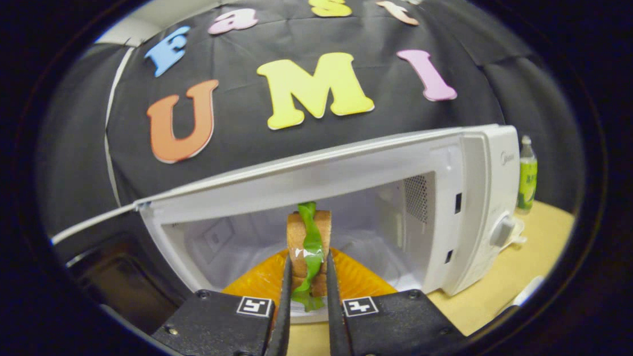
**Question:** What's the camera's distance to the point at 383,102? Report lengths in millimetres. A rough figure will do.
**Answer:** Around 514 mm.

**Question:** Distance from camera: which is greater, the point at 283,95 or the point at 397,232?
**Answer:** The more distant is the point at 283,95.

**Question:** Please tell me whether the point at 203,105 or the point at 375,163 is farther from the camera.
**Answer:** It's the point at 203,105.

